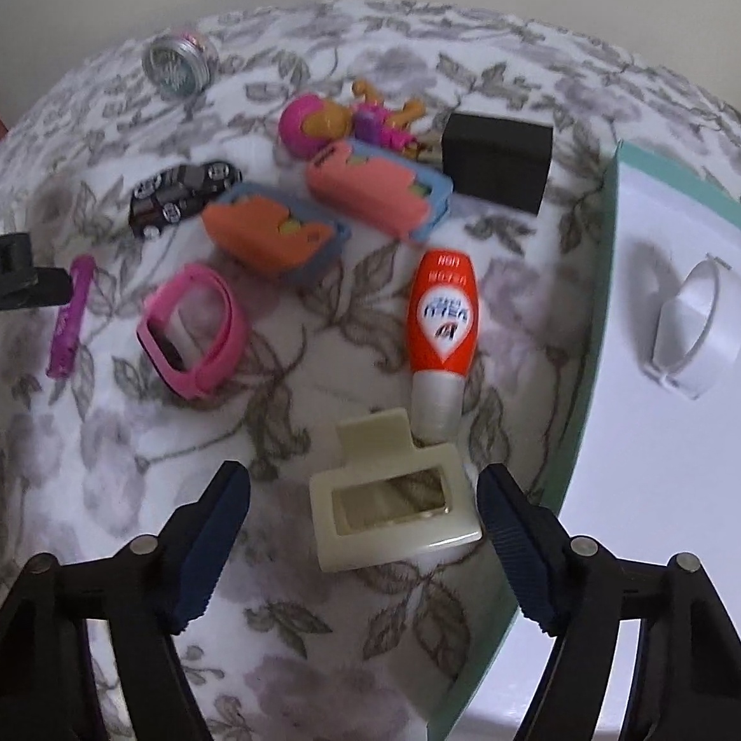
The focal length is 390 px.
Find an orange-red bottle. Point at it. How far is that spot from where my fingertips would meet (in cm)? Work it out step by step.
Where the fingertips would meet: at (363, 470), depth ≈ 12.9 cm
Orange-red bottle: at (443, 317), depth ≈ 14.2 cm
Forward = object depth - fingertip depth = 14.2 - 12.9 = 1.3 cm
Right of the fingertips ≈ 2.9 cm
Down from the fingertips ≈ -5.3 cm
Straight-line distance = sqrt(forward^2 + right^2 + down^2) = sqrt(1.3^2 + 2.9^2 + (-5.3)^2) = 6.2 cm
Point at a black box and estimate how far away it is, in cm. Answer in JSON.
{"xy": [492, 159], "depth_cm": 15.2}
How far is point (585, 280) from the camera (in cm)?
16.0
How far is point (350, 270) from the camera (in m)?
0.176
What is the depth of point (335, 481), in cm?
12.3
